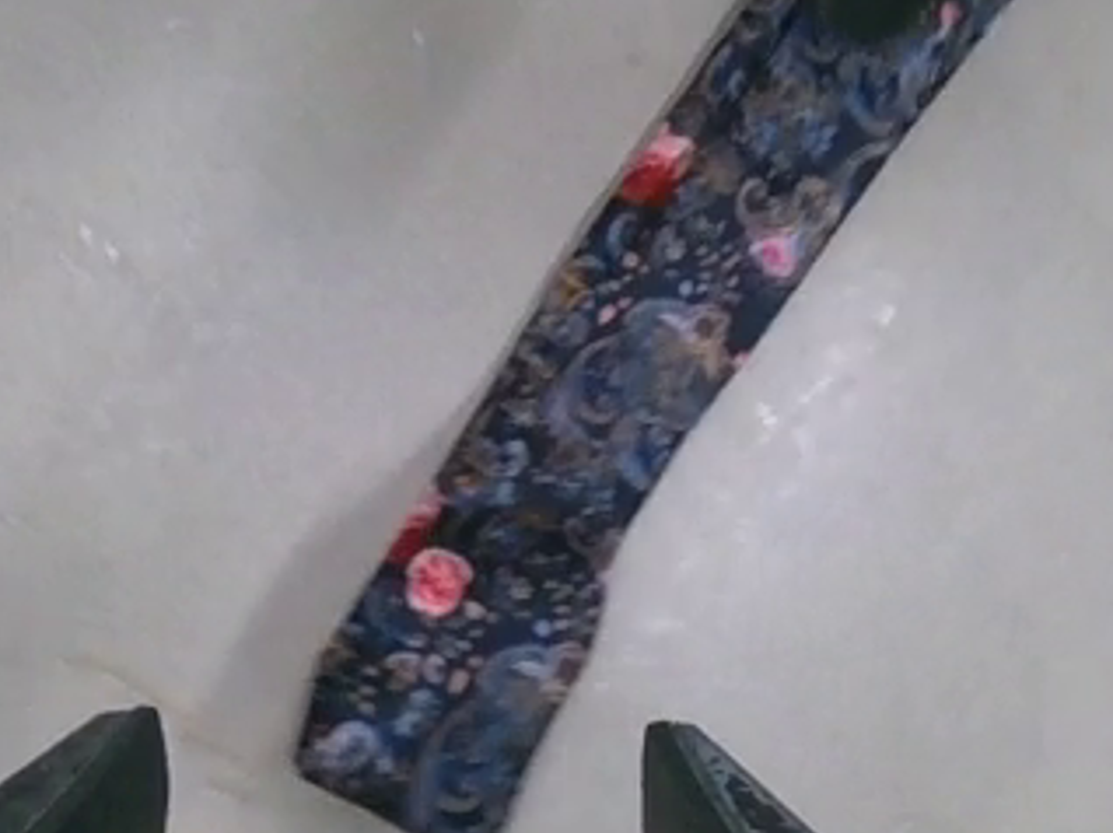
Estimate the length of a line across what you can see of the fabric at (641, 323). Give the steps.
Real size ≈ 3.9 cm
Edge pixels: (559, 273), (729, 377)
Apparent size = √((729 - 559)² + (377 - 273)²) = 199 px
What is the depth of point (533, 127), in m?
0.296
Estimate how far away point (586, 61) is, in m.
0.299
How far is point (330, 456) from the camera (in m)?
0.283
